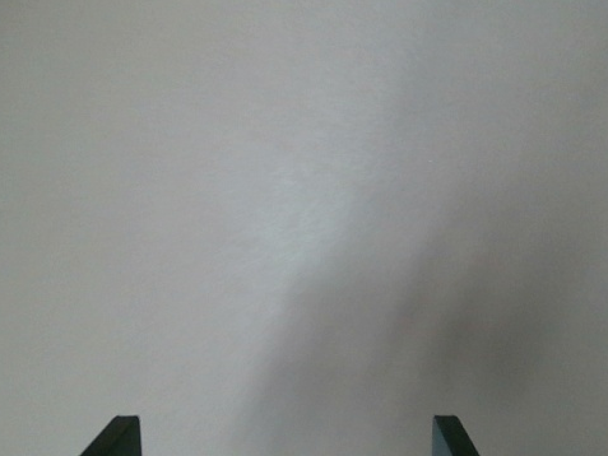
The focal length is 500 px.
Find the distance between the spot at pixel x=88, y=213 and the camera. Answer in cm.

The depth is 28.2 cm.

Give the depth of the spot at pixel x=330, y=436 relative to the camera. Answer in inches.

Close to 10.4 in.

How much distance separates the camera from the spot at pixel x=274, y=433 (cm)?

26.8 cm from the camera.

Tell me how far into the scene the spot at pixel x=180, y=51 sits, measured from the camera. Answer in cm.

Roughly 27.5 cm from the viewpoint.

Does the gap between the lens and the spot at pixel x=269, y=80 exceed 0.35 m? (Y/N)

N

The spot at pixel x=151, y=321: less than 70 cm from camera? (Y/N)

Y

